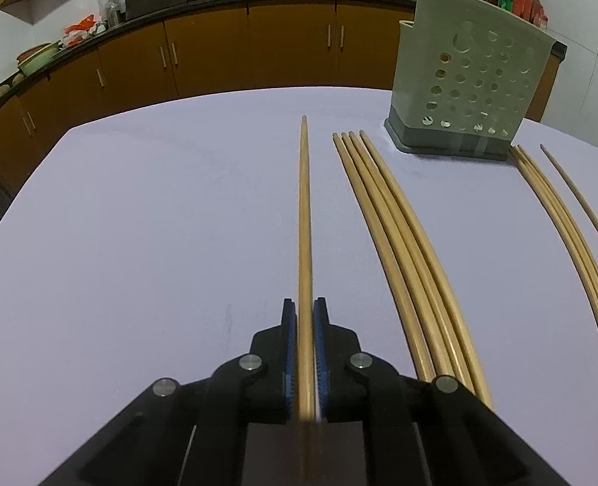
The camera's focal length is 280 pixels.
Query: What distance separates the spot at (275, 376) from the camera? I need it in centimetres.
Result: 7.2
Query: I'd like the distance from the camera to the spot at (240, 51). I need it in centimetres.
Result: 104.3
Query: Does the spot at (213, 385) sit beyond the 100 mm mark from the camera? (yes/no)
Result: No.
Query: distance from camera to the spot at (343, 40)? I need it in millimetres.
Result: 1028
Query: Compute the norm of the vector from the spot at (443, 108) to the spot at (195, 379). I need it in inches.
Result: 9.9
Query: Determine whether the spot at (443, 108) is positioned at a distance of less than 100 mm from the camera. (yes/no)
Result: No.
